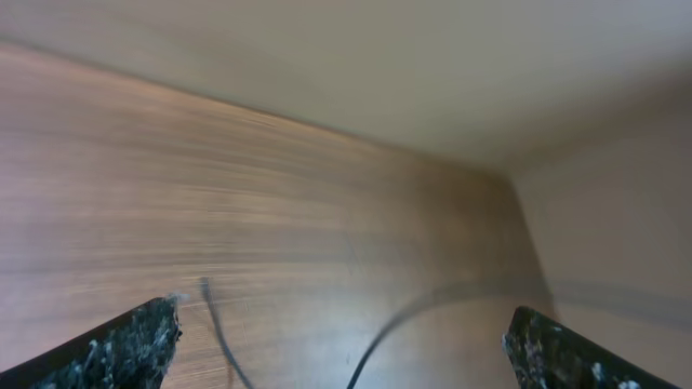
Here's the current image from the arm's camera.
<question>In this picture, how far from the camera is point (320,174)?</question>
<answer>About 22 inches.</answer>
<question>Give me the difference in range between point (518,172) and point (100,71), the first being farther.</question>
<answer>22 inches farther.</answer>
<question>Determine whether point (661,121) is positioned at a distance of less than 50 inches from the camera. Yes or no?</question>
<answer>yes</answer>
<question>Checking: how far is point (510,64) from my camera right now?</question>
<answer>Point (510,64) sits about 21 inches away.</answer>
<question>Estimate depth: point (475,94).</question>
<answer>I'd say 23 inches.</answer>
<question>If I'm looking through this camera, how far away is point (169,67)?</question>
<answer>Point (169,67) sits about 17 inches away.</answer>
